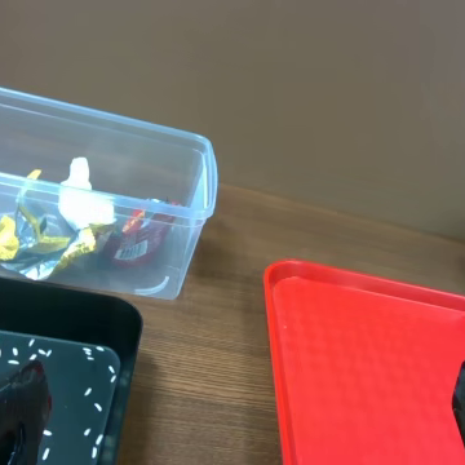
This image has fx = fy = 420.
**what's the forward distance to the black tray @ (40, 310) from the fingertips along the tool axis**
Around 16.3 centimeters to go.

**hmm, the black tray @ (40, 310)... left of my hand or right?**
Hmm, left.

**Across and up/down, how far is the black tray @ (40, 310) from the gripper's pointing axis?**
It's 14.7 centimeters left and 10.1 centimeters down.

